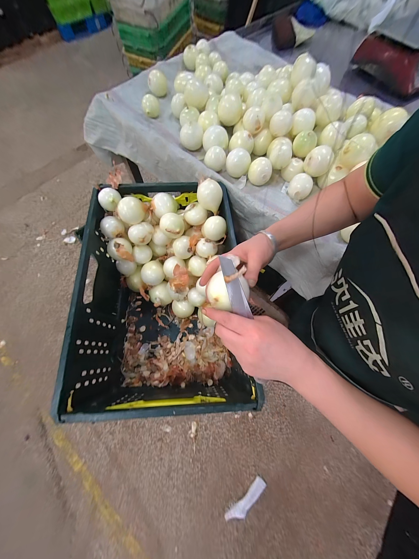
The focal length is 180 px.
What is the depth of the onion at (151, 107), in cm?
67.5
